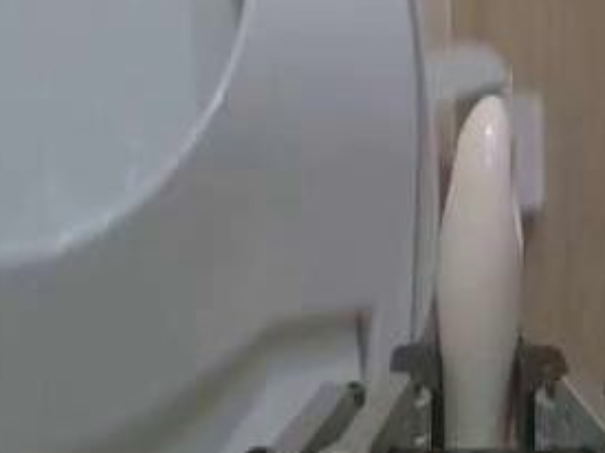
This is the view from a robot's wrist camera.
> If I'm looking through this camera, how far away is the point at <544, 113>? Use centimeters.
It's about 70.9 cm away.
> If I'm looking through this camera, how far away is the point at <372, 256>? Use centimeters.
It's about 37.4 cm away.
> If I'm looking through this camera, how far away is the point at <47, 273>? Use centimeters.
It's about 31.3 cm away.
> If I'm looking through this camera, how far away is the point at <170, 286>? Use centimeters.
It's about 33.7 cm away.
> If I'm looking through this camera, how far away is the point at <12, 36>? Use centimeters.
It's about 37.4 cm away.
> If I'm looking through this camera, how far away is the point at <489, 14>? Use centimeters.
It's about 77.7 cm away.
